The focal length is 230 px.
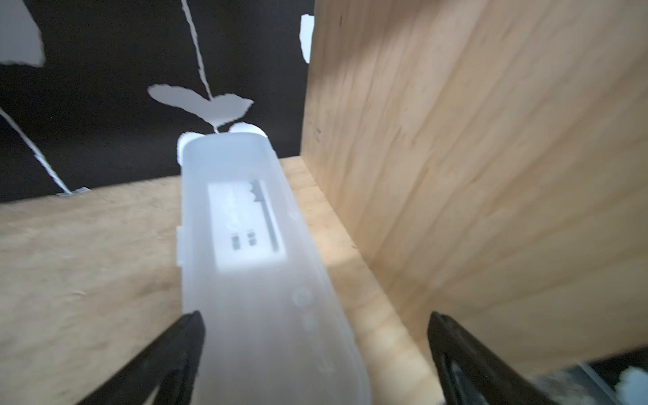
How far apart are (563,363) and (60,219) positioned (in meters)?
0.26

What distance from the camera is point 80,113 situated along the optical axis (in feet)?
0.83

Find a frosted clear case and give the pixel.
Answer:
[252, 245]

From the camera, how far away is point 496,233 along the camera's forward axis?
7.6 centimetres

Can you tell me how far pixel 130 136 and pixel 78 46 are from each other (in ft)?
0.31

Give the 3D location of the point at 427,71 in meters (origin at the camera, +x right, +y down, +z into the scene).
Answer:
(0.042, -0.045, 0.087)

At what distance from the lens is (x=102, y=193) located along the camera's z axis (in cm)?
16.7

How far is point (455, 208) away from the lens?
0.289 feet

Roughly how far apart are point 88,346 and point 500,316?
177mm

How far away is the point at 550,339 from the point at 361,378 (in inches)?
2.95

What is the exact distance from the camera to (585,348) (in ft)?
0.20

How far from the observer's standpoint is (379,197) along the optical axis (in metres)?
0.13

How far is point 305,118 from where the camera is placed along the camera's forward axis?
203 millimetres

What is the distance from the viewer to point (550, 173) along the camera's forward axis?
0.06 metres

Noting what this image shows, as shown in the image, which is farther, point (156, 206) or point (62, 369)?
point (156, 206)

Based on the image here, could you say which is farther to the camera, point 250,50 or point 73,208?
point 250,50

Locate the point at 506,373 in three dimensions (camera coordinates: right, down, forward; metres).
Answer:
(0.051, 0.045, 0.062)

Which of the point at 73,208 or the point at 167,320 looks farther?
the point at 73,208
